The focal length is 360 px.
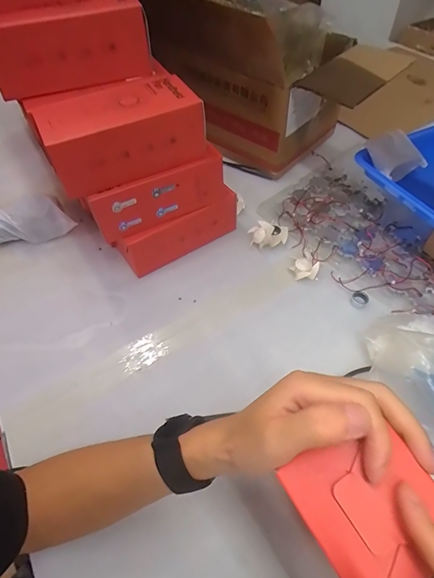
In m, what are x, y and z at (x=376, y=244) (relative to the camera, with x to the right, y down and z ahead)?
(0.245, -0.068, 0.550)

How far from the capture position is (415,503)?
0.19 meters

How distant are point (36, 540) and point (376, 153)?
0.61 metres

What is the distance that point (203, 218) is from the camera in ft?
1.75

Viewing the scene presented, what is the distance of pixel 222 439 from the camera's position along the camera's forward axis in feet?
0.82

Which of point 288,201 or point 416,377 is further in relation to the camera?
point 288,201

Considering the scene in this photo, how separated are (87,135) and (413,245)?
0.48 meters

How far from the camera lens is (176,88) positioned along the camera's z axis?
440 mm

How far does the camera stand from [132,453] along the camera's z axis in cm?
28.9

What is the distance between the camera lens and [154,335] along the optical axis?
48.7 centimetres

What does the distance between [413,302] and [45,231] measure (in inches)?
22.23

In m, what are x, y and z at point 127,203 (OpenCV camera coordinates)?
(-0.114, -0.110, 0.458)

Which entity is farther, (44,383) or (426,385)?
(44,383)

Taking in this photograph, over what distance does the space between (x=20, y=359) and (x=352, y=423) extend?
0.43 metres

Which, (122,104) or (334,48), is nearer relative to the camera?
(122,104)

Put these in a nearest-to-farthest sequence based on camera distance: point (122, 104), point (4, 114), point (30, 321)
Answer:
1. point (122, 104)
2. point (30, 321)
3. point (4, 114)

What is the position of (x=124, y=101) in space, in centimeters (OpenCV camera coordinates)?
(-11.0, -22.3, 42.6)

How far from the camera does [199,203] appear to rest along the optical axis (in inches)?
20.26

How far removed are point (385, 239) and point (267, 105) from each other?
0.29m

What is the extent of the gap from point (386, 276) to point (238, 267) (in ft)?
0.70

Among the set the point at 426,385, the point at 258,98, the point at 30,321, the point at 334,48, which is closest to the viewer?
the point at 426,385

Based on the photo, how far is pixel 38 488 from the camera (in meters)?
0.30

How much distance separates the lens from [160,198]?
1.565ft
